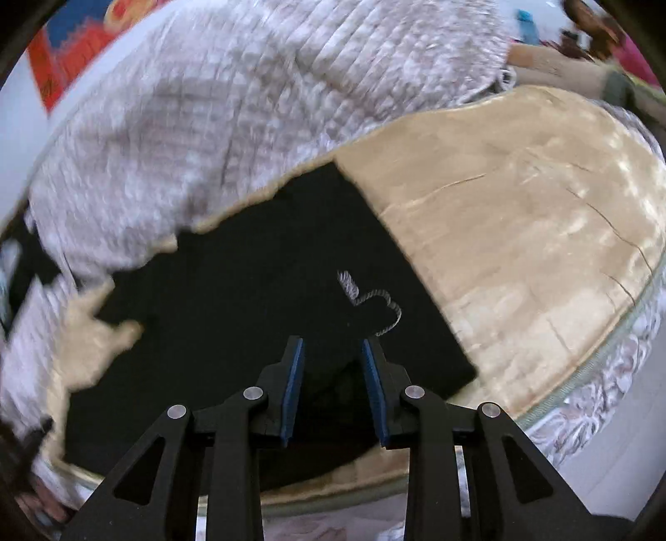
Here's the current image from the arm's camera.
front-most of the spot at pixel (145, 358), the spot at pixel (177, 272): The spot at pixel (145, 358)
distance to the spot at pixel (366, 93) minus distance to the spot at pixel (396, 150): 8 cm
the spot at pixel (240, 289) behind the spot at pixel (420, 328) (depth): 9 cm
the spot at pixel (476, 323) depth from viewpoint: 15 cm
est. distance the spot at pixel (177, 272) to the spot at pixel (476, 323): 37 cm
